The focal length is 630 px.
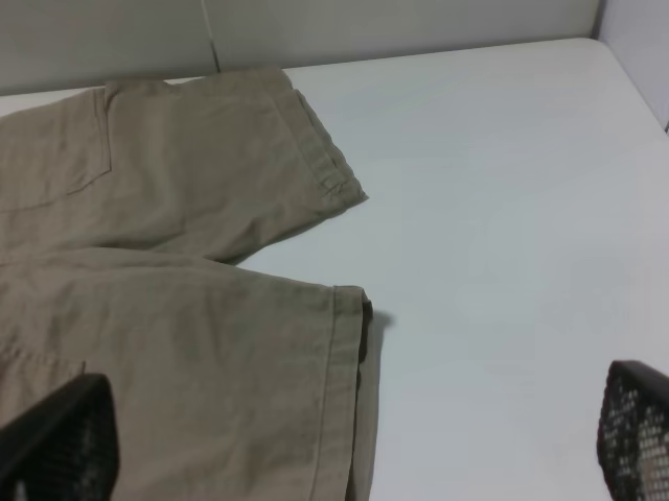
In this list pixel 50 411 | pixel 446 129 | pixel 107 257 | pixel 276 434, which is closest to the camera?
pixel 50 411

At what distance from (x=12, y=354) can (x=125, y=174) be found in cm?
17.6

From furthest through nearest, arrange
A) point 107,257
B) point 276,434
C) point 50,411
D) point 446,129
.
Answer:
point 446,129 > point 107,257 > point 276,434 > point 50,411

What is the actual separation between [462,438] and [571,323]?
0.391 feet

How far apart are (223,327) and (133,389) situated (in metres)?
0.07

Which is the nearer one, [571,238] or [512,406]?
[512,406]

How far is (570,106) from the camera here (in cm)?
60.5

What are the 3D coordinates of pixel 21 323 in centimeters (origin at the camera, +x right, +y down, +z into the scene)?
(-22.3, 5.1, 45.4)

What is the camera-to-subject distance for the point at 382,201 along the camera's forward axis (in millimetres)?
533

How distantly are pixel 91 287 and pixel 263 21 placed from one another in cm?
32.1

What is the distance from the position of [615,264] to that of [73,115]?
497mm

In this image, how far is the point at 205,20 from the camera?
2.042ft

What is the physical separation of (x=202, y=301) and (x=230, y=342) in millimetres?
38

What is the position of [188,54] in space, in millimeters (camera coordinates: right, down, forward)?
(-152, -200, 654)

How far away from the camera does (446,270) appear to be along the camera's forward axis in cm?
48.1

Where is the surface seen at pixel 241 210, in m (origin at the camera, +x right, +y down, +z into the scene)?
(-0.079, -0.034, 0.525)

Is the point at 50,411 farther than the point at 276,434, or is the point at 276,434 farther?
the point at 276,434

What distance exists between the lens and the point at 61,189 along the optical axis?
1.783ft

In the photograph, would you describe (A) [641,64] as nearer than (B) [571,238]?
No

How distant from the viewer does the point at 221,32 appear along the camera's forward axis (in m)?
0.64

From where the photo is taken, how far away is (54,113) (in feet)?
2.03

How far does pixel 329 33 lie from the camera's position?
65.0cm

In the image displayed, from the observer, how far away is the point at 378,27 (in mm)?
649
